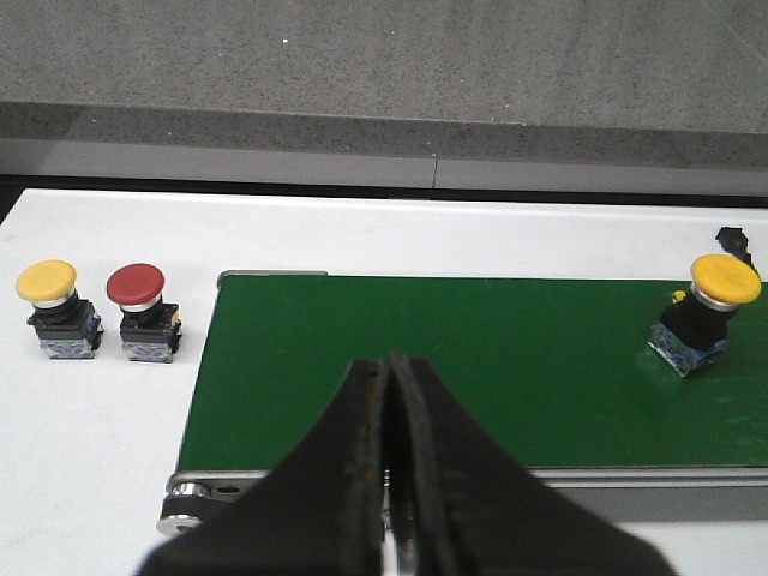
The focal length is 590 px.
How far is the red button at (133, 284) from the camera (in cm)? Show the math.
Physical size ~ 3.7 cm
Opposite edges: (107, 284), (163, 284)
Apparent size = 163 - 107 = 56 px
Depth = focal length * physical size / apparent size = 590 * 3.7 / 56 = 39.0 cm
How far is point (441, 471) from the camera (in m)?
0.072
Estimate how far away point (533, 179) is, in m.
0.606
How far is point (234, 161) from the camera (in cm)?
58.4
